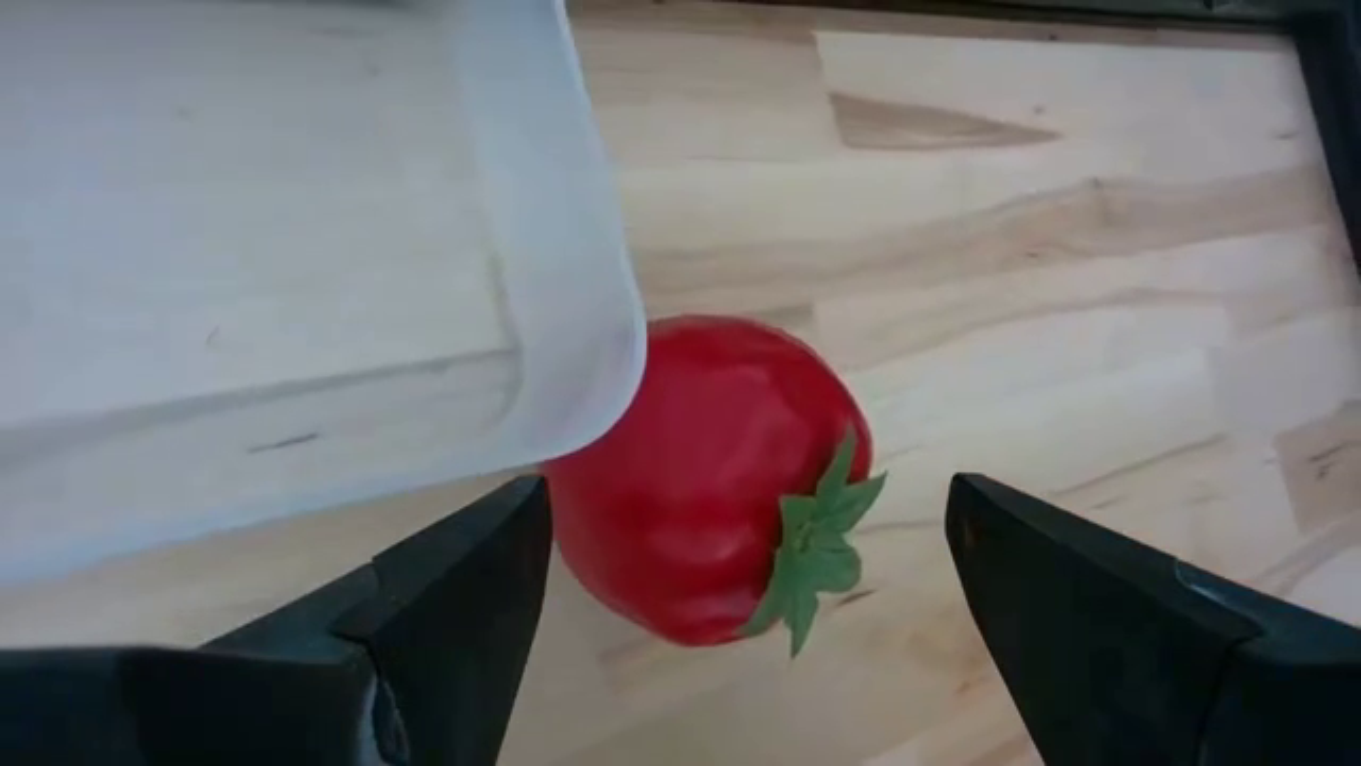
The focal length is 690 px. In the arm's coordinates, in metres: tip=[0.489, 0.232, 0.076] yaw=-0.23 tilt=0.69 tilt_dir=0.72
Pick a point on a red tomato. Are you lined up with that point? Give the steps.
Red tomato: pixel (713, 479)
Going straight down, the gripper lands at: (723, 512)
Offset right in the picture ≈ -0.002 m
Offset up in the picture ≈ 0.006 m
Picture right, in the arm's axes = (cos(yaw), sin(yaw)) = (cos(-0.23), sin(-0.23)) = (0.974, -0.228)
Picture up, in the arm's axes = (-sin(yaw), cos(yaw)) = (0.228, 0.974)
Move = offset right × picture right + offset up × picture up = -0.002 × (0.974, -0.228) + 0.006 × (0.228, 0.974) = (-0.001, 0.006) m
Target = tip + move = (0.489, 0.232) + (-0.001, 0.006) = (0.488, 0.238) m
Length of the move = √((-0.001)² + 0.006²) = 0.006 m
Lined up (within 0.02 m)? 0.006 < 0.02, so yes
